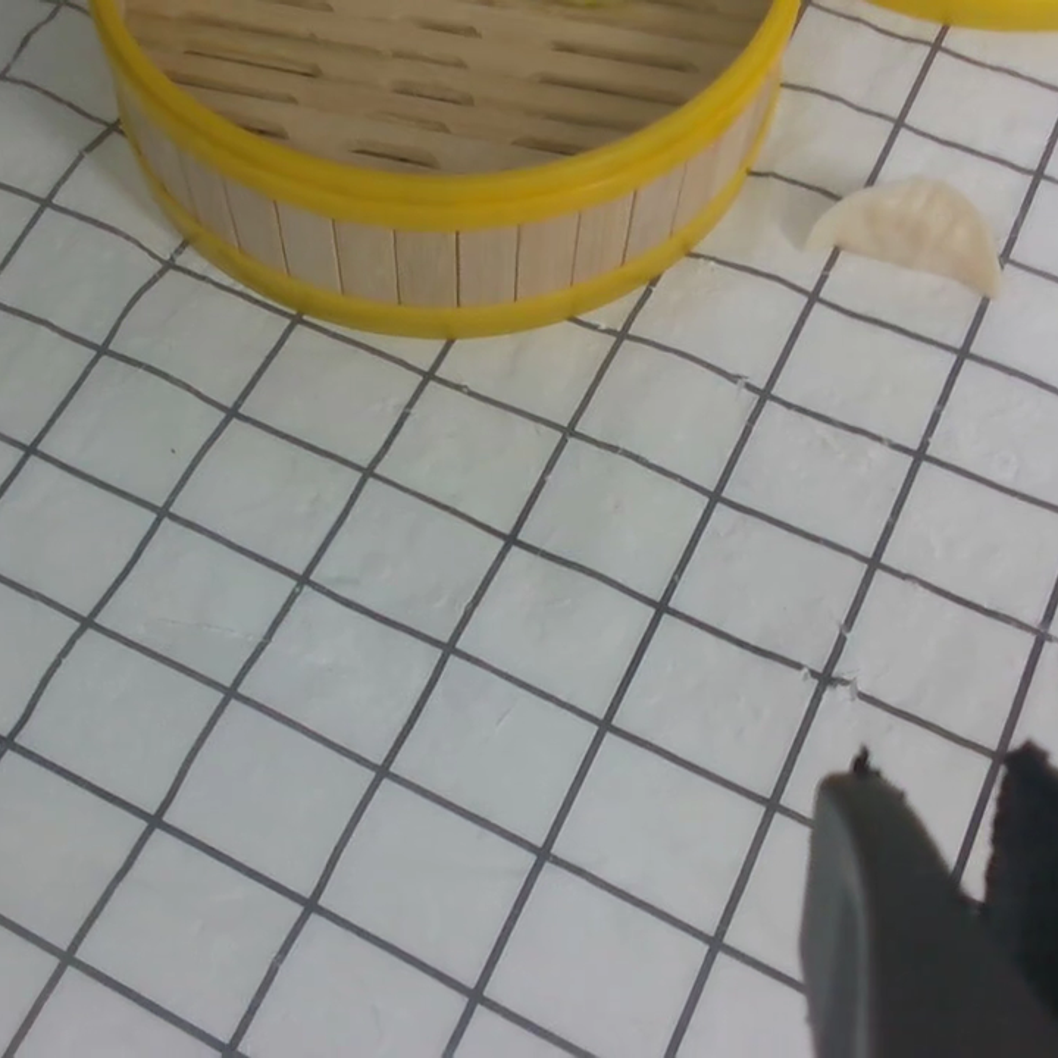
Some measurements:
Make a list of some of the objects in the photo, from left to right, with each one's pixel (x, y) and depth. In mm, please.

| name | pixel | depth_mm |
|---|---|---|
| yellow object | [363, 247] | 388 |
| yellow round wooden basket | [425, 168] | 417 |
| white dumpling | [927, 225] | 411 |

